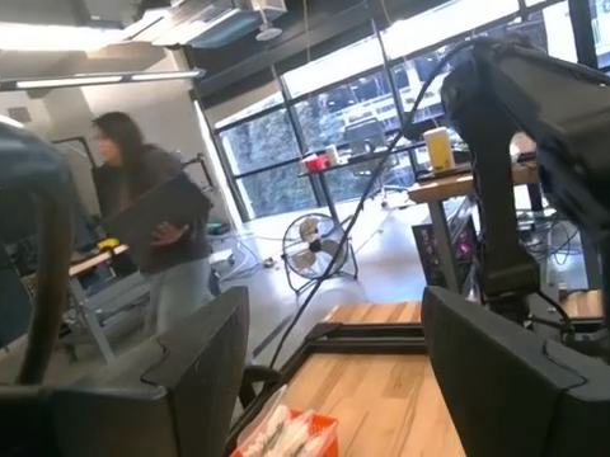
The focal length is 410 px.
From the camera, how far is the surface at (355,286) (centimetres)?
About 318.6 centimetres.
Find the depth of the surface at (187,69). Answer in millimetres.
About 5419 millimetres.
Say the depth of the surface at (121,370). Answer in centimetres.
About 6.2 centimetres.
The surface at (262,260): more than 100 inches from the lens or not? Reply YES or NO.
YES.
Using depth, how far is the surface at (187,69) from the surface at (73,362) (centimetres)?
About 381.5 centimetres.
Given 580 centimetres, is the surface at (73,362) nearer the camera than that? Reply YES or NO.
YES.
